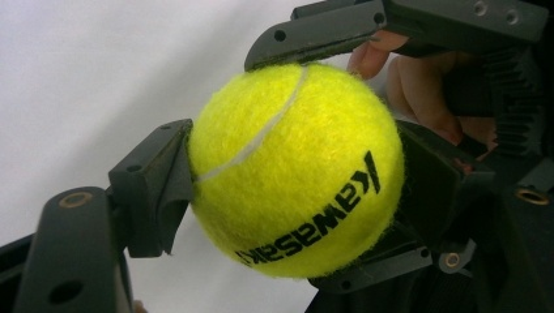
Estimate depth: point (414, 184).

7.9 cm

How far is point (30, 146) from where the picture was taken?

13.4 cm

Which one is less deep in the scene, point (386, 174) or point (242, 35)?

Point (386, 174)

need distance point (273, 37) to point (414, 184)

5.7 cm

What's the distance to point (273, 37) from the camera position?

7.9 cm

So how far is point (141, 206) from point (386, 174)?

5.7 cm

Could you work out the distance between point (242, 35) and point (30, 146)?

12.3 cm

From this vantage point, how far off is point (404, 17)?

9.0 cm

